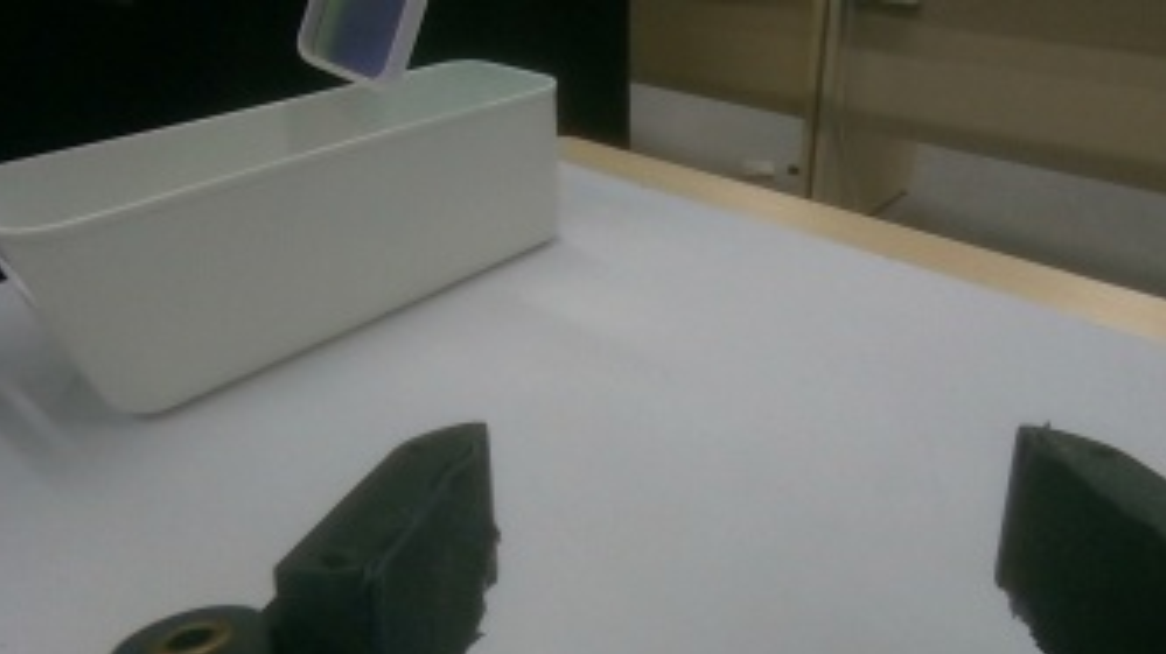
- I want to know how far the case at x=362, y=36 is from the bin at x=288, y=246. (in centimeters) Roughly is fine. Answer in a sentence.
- As the crow flies, the case to the bin is 12 cm.
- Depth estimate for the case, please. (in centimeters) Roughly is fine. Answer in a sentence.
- The camera's distance to the case comes out to 38 cm.
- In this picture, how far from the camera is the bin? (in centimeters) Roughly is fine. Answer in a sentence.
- The bin is at a depth of 35 cm.
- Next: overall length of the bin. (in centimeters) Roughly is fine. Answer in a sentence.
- A ruler laid along the bin would read about 25 cm.
